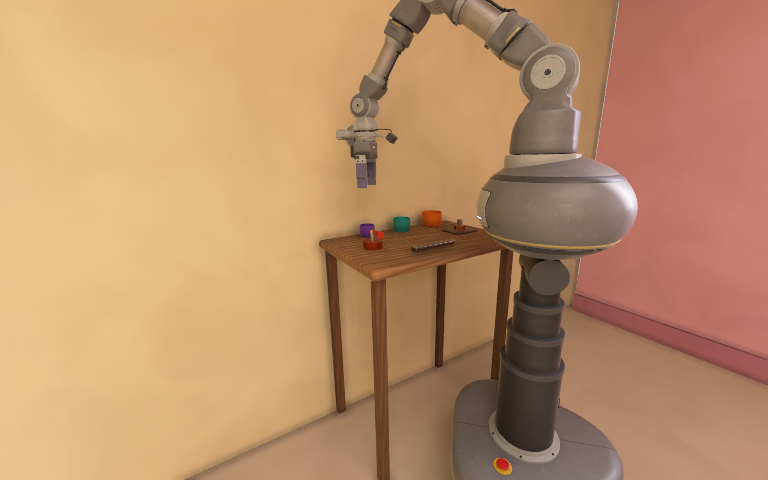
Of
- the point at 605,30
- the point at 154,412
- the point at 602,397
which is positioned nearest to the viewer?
the point at 154,412

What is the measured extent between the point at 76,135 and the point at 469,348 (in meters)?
1.83

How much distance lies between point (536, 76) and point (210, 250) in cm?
100.2

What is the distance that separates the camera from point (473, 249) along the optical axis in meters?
1.02

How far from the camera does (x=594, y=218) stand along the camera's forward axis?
0.60 m

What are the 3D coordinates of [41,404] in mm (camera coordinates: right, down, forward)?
(-929, 446, 849)

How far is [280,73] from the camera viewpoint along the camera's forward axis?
3.225 feet

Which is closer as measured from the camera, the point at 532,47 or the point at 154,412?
the point at 532,47

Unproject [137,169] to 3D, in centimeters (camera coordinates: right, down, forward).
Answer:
(-67.0, -19.2, 85.1)

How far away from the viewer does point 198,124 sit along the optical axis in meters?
0.90

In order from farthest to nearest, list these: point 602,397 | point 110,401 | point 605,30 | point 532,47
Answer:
point 605,30 > point 602,397 > point 110,401 > point 532,47

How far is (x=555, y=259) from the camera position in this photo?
0.72 m

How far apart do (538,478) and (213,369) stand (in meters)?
1.03

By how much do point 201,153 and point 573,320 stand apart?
2278 mm

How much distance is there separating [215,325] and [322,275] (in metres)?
0.39

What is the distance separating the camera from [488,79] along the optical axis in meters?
1.44

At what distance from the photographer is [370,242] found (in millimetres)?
1031

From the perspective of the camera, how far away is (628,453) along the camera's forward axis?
3.794 feet

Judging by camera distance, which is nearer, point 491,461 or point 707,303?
point 491,461

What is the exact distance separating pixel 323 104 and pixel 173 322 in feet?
2.80

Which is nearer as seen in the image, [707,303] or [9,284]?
[9,284]

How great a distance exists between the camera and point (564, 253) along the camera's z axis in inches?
26.15

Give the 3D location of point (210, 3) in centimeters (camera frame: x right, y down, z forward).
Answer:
(-47.5, -64.8, 85.7)
